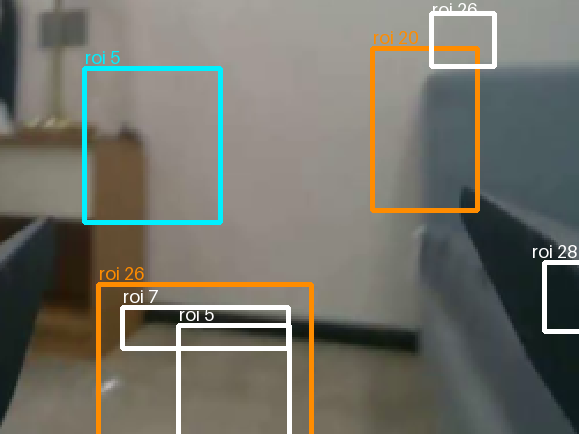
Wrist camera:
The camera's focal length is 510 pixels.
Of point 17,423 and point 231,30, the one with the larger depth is point 231,30.
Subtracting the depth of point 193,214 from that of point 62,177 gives -0.3 m.
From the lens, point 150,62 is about 1.6 m away.
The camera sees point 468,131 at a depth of 1.3 m.
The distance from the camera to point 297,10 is 1.5 m.
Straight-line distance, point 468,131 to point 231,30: 0.7 m.
